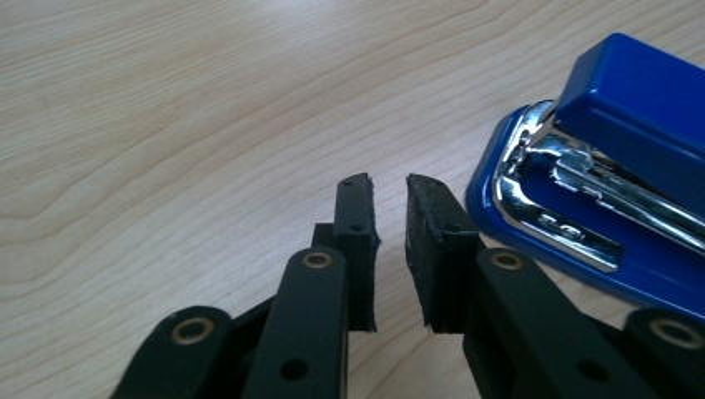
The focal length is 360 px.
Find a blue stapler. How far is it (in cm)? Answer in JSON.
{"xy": [586, 188], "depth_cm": 12.5}
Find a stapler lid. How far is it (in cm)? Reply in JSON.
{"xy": [631, 108], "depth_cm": 10.2}
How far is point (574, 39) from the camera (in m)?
0.163
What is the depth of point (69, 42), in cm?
16.7
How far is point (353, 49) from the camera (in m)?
0.163
